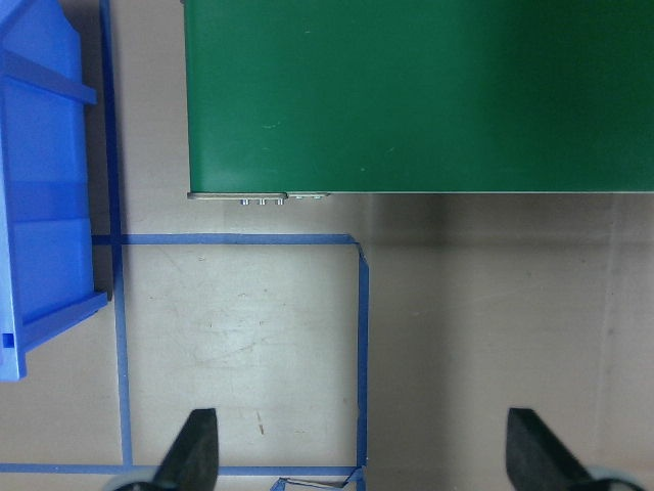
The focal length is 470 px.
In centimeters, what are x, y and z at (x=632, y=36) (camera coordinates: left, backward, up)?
(-23.6, -36.8, 16.5)

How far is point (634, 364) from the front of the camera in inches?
18.60

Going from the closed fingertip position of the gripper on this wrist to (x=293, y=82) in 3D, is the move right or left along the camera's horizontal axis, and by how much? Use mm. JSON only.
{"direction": "left", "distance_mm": 41}

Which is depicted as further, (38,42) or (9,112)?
(38,42)

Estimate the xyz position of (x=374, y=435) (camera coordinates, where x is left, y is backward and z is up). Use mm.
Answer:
(-46, -483, -191)

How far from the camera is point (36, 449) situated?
486mm

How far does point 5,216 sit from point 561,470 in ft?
1.152

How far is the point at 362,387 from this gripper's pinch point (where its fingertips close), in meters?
0.328

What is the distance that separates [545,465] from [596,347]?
1.353ft

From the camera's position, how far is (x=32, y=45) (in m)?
0.356

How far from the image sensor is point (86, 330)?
0.470 metres

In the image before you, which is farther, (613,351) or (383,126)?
(613,351)

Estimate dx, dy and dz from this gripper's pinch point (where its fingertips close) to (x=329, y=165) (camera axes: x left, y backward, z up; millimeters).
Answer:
(13, -220, 123)

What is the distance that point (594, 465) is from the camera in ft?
1.594

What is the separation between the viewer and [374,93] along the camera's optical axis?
37.4 cm

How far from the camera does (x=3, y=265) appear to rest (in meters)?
0.322

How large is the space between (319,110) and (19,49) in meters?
0.221

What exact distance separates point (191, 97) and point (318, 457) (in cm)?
36.5

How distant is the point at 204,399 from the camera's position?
0.479 m

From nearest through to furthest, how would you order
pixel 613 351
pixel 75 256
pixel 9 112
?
pixel 9 112, pixel 75 256, pixel 613 351

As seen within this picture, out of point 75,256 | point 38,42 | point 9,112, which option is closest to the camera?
point 9,112

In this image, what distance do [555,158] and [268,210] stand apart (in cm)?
25.4

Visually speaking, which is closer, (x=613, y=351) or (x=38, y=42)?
(x=38, y=42)

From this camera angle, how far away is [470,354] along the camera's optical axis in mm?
472

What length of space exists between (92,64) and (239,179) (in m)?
0.195

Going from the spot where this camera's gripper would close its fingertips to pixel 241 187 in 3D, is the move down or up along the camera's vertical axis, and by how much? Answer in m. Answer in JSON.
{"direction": "up", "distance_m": 0.106}

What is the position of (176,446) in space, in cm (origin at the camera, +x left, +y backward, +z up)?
(3.9, -12.2, -5.1)
